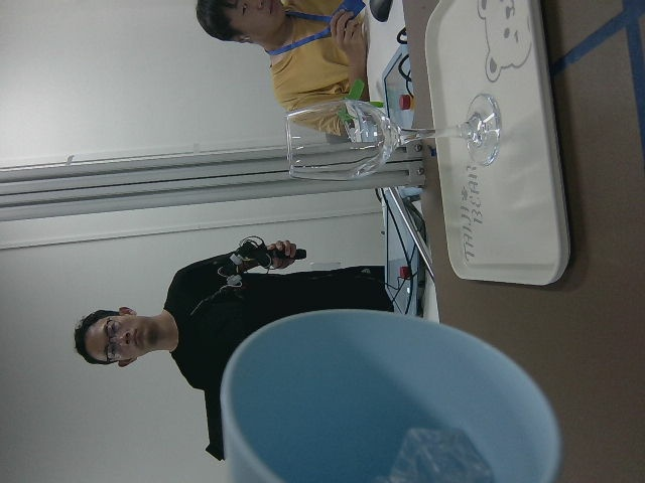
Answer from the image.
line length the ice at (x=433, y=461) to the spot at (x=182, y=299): 1617 mm
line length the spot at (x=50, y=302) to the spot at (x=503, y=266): 2509 mm
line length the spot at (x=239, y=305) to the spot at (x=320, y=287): 467 mm
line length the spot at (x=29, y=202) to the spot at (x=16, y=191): 20 mm
